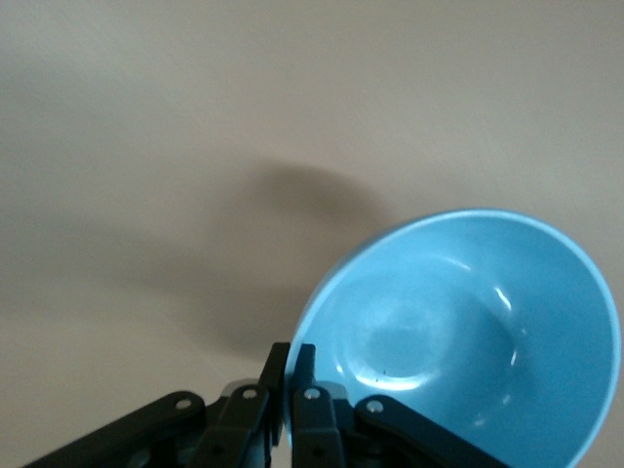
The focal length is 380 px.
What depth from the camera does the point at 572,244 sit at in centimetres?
14.7

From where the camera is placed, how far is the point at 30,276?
0.231 m

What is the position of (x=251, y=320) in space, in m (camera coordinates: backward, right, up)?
(-0.256, -0.043, -0.056)

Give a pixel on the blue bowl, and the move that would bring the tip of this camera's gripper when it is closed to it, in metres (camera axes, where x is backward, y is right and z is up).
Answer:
[469,331], offset (-0.027, 0.089, 0.015)

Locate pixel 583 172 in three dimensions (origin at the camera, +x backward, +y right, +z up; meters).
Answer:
(-0.253, 0.181, 0.045)

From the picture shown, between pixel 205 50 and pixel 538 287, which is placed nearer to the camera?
pixel 538 287

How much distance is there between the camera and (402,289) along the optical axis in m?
0.186

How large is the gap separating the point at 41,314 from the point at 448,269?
24.7 cm

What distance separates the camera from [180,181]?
0.226 meters

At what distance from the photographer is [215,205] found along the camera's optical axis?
0.232 metres

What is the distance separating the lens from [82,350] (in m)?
0.248

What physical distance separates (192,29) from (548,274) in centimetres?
21.6

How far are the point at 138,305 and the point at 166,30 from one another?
0.165 meters

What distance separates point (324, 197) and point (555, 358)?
0.148m

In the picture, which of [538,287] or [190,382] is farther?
[190,382]

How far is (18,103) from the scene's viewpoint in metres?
0.204

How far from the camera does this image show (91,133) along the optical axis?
21.2cm

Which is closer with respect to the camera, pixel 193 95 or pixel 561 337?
pixel 561 337
